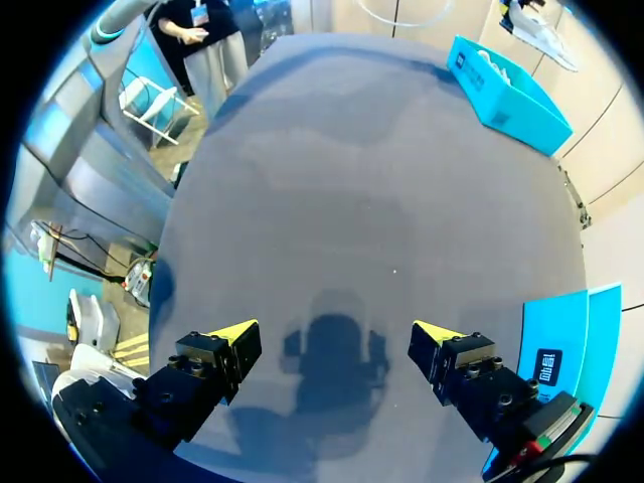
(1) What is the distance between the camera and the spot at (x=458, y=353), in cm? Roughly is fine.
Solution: About 6 centimetres from the camera.
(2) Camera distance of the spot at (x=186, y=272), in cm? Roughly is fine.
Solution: I'd estimate 27 centimetres.
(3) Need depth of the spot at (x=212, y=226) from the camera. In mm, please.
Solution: Close to 294 millimetres.
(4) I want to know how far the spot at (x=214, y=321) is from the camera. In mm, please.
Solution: The spot at (x=214, y=321) sits about 253 millimetres away.
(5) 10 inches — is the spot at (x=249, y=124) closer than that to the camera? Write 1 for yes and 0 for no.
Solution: 0
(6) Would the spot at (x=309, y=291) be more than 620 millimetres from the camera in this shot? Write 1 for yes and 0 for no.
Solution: 0
